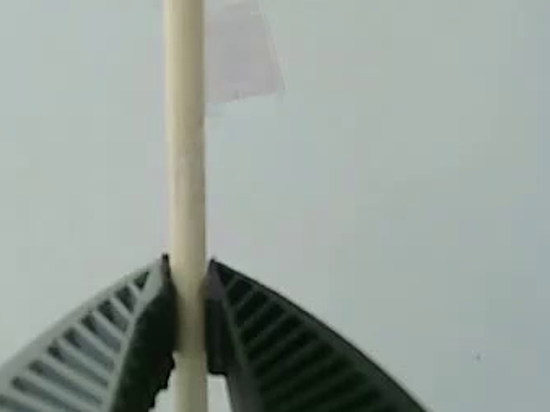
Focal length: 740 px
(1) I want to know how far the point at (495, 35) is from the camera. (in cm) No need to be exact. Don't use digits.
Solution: forty-two centimetres
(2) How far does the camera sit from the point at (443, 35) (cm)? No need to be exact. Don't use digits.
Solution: forty-one centimetres
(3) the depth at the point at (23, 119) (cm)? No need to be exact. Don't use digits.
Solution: thirty-nine centimetres
